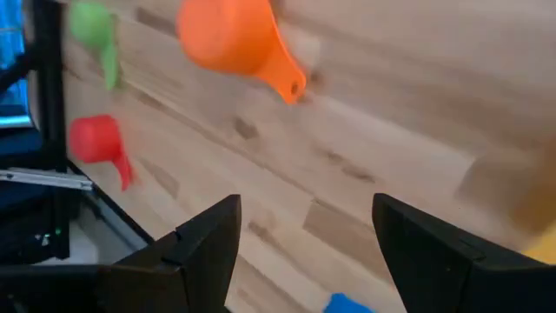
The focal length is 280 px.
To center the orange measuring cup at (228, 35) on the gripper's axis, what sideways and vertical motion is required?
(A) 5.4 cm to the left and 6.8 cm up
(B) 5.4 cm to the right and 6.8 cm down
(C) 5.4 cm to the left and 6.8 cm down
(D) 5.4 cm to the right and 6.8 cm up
A
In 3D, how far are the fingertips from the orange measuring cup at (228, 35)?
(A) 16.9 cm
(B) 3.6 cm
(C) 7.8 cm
A
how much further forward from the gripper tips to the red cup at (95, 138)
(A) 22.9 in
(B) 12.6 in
B
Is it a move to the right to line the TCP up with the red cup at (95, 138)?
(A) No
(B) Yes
A
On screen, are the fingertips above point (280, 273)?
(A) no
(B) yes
B
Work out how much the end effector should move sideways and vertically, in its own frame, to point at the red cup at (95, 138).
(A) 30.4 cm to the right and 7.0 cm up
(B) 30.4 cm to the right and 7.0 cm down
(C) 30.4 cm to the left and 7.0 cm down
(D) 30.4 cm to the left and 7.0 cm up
C
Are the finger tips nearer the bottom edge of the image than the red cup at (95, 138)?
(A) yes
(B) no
A
